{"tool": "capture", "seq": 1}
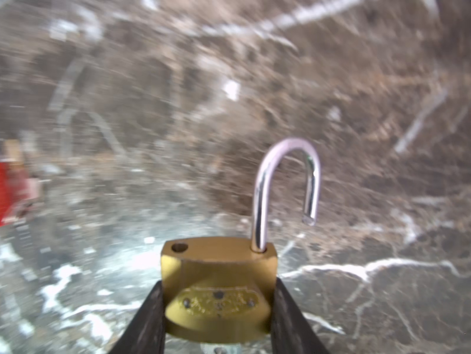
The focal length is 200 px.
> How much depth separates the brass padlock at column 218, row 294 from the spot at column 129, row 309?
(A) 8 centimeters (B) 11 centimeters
A
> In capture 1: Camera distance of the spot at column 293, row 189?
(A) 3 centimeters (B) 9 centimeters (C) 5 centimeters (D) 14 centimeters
D
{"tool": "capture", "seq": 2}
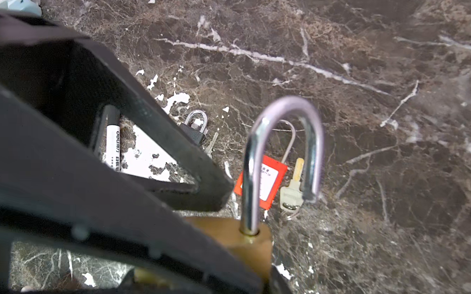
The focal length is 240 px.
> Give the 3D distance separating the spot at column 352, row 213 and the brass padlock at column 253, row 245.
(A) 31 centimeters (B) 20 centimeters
B
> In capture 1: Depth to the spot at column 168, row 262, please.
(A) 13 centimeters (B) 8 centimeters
B
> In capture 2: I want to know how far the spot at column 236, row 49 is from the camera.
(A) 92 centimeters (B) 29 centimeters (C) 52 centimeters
B
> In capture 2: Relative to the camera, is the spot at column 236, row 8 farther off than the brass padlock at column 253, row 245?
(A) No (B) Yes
B
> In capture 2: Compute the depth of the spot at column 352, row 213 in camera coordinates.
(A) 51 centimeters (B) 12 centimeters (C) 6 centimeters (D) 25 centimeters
D
